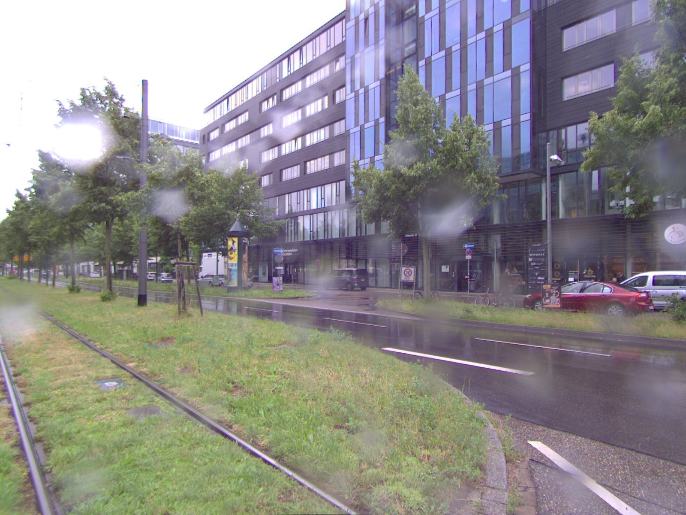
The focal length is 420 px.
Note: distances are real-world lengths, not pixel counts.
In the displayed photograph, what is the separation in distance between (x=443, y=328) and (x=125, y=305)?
1252 cm

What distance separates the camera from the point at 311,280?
49.5 meters

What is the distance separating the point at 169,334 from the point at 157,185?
17.6ft

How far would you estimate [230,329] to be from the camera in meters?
9.72

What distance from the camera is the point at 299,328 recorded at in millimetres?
9716

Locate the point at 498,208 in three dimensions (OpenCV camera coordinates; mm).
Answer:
(11718, -3548, 32560)

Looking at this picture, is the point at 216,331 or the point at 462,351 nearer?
the point at 216,331

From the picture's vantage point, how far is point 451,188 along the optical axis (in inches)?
724

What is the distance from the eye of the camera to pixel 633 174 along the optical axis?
13529mm

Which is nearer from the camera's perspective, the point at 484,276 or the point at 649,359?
the point at 649,359

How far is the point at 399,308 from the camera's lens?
1746 cm

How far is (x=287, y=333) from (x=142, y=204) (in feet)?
22.4

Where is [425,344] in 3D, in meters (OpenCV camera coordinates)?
(3.91, 3.99, 20.42)

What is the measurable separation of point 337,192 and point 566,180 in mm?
23499

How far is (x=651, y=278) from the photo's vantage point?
2020cm

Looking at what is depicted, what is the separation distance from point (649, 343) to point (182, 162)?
44.5 ft

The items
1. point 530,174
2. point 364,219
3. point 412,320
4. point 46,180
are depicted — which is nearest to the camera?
point 412,320

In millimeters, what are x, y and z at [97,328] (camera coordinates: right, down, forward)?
(-6263, 1722, 10449)

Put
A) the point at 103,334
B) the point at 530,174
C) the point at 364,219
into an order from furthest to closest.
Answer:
1. the point at 530,174
2. the point at 364,219
3. the point at 103,334

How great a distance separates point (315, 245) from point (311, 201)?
17.1ft

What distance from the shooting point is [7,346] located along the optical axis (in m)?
7.98

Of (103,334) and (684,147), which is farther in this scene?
(684,147)

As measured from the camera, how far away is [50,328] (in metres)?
10.4
